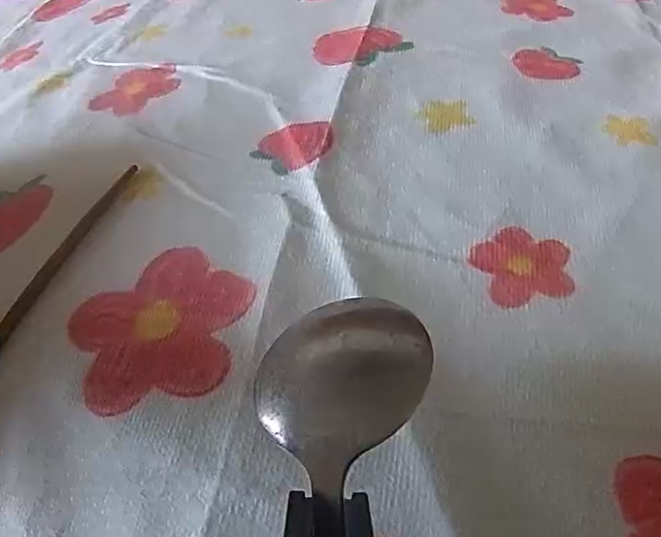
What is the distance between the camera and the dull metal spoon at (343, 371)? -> 13.6 cm
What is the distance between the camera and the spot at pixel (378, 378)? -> 13.4 cm
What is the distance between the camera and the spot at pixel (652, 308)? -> 17.2 cm
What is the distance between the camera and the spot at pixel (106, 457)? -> 16.5 cm
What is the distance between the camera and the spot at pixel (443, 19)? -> 32.6 cm
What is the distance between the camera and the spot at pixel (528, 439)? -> 15.0 cm
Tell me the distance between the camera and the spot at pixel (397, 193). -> 22.3 cm
